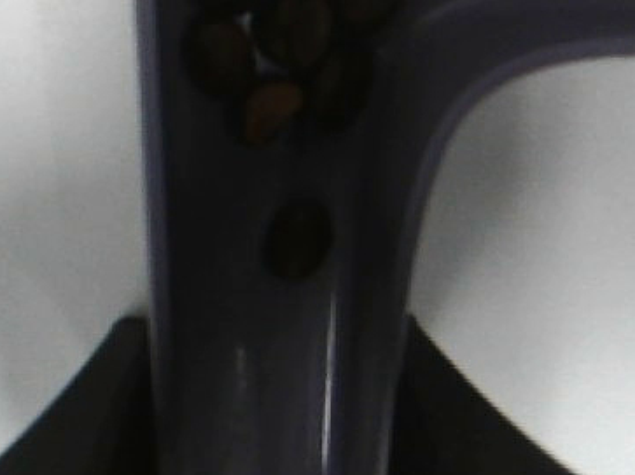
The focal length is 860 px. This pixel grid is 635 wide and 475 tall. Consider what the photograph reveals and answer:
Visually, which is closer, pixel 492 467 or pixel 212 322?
pixel 492 467

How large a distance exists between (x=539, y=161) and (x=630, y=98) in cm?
1.5

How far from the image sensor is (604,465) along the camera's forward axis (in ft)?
0.506

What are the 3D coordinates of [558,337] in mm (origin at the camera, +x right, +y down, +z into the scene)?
(38, 15, 141)

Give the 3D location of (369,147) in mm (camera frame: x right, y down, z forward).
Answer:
(8, -13, 125)

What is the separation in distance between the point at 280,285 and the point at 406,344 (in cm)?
2.8

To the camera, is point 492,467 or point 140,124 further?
point 140,124

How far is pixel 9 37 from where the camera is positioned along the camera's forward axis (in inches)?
4.21

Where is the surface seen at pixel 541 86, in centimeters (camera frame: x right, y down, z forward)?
(3.1, -2.1, 12.3)

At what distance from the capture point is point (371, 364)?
130 mm

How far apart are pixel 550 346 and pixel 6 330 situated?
3.29 inches

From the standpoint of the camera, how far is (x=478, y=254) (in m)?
0.133

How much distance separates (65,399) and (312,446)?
0.186ft

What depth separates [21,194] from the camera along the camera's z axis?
117 mm

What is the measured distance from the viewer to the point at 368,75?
4.79 inches

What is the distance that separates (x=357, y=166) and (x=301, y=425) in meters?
0.043

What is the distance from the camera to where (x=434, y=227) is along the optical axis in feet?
0.424

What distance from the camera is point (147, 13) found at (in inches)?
4.38

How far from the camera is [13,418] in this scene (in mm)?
133

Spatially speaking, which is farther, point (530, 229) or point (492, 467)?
point (530, 229)

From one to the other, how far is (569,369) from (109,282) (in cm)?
7.4
